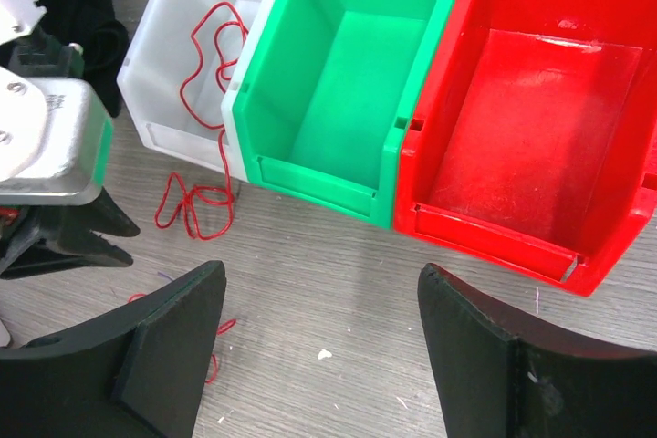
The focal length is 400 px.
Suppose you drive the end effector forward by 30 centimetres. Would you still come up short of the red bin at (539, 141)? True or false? false
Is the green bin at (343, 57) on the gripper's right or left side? right
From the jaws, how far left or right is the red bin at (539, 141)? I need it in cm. 14.9 centimetres right
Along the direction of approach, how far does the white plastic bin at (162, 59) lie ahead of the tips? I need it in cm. 24.1 centimetres
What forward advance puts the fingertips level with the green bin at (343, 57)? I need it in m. 0.238 metres
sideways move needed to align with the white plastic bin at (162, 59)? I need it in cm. 13.6 centimetres left
